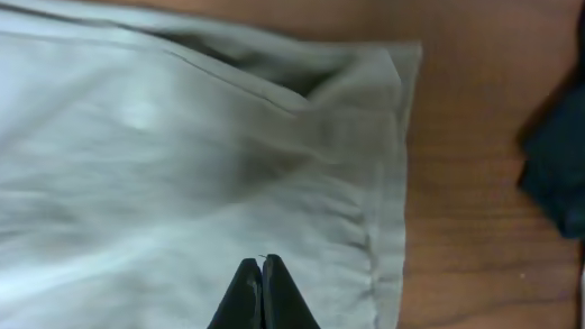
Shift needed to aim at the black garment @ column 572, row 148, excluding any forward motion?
0.139 meters to the right; 0.006 meters up

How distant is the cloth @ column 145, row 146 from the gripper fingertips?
0.089 meters

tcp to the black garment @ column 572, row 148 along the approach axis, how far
0.076 meters

